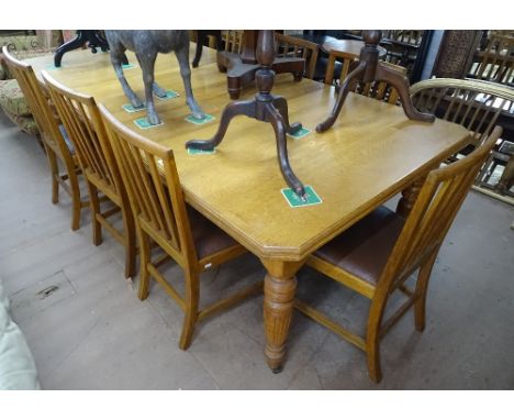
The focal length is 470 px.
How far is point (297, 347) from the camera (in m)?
2.35
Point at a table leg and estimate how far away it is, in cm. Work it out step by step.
Pixel: (278, 308)
Endpoints: (274, 372), (282, 261)
Size in pixels = √((282 − 274)² + (372 − 261)²) = 111 px
Real size ≈ 43.9 cm
Distance = focal length × real size / size in pixels = 470 × 43.9 / 111 = 185.9 cm
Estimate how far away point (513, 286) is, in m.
2.72
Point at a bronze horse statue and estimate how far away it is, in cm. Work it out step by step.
Pixel: (147, 64)
Endpoints: (124, 31), (200, 119)
Size in pixels = √((200 − 124)² + (119 − 31)²) = 116 px
Real size ≈ 52.0 cm
Distance = focal length × real size / size in pixels = 470 × 52.0 / 116 = 210.7 cm
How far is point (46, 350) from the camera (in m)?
2.31
